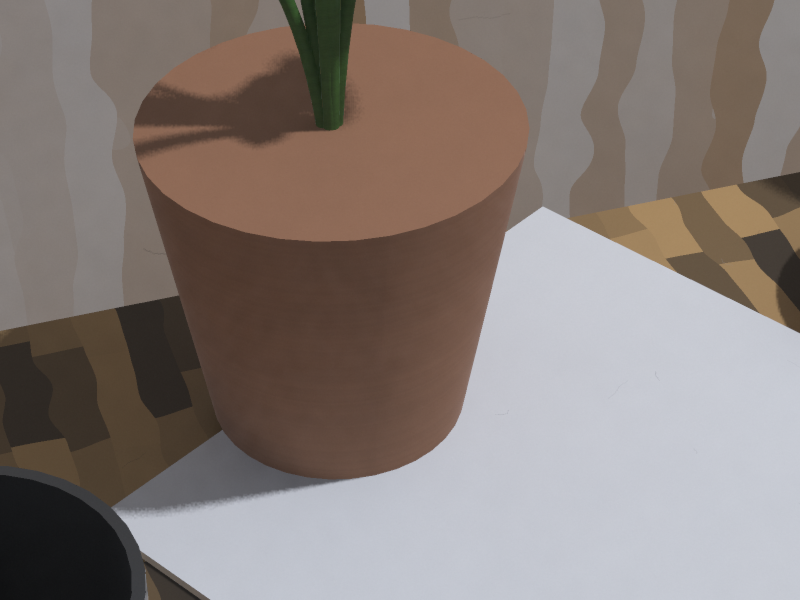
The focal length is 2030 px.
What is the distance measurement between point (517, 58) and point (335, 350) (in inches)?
12.72

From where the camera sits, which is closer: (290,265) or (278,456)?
(290,265)

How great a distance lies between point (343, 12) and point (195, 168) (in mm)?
59

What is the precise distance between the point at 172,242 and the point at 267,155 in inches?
1.42

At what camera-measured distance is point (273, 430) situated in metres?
0.599

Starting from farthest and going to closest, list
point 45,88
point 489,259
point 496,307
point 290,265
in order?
point 45,88 → point 496,307 → point 489,259 → point 290,265

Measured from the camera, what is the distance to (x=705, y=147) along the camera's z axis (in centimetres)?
92.3

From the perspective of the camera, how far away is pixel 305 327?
1.836 feet

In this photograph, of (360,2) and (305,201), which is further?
(360,2)

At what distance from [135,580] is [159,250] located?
431 mm

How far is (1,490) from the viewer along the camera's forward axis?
1.538ft

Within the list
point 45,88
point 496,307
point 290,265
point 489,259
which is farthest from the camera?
point 45,88

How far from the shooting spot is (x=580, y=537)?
0.590m

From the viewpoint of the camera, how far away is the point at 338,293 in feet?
1.801

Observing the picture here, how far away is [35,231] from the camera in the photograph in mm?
835

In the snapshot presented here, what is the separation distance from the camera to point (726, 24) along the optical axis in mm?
885

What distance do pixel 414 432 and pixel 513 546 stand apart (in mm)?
46

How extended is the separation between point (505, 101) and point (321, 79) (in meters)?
0.057

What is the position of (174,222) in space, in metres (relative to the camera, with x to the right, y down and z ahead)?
(-0.062, -0.021, 0.557)

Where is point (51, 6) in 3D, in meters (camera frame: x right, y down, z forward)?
(-0.133, -0.112, 0.776)

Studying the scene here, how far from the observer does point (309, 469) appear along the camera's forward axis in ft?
1.993

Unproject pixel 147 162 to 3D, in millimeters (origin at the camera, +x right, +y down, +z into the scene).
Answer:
(-70, -38, 563)

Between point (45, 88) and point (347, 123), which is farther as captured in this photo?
point (45, 88)
